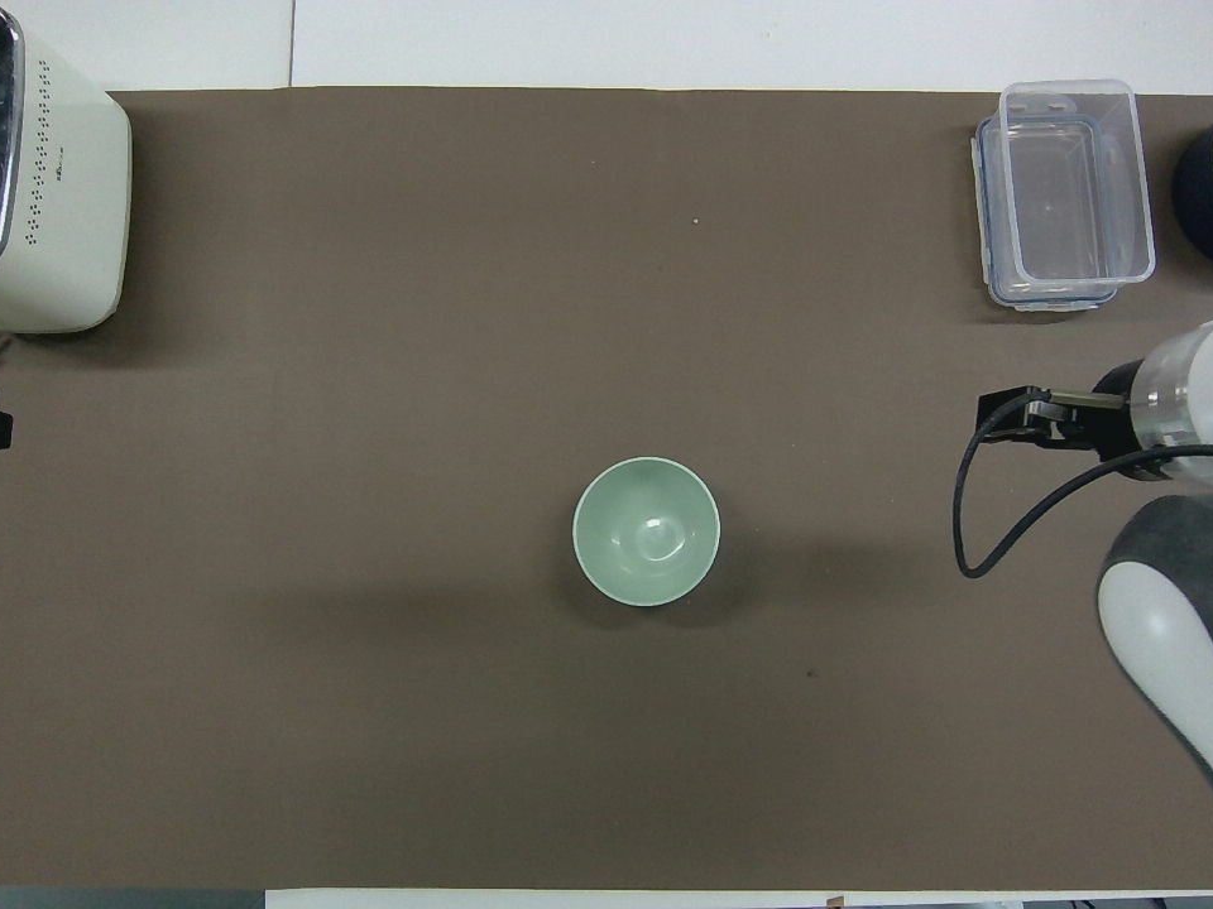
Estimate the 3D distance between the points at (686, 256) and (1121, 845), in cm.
70.3
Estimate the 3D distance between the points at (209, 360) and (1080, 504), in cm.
87.7
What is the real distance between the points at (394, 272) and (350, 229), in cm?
6.5
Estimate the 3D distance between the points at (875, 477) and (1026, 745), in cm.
29.0
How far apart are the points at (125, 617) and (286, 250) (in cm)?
39.4
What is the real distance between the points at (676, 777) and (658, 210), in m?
0.561
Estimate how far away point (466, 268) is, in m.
0.884
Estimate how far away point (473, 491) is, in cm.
85.4
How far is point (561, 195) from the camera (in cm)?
88.9
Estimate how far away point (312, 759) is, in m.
0.819
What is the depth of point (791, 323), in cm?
87.6
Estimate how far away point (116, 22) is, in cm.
92.0
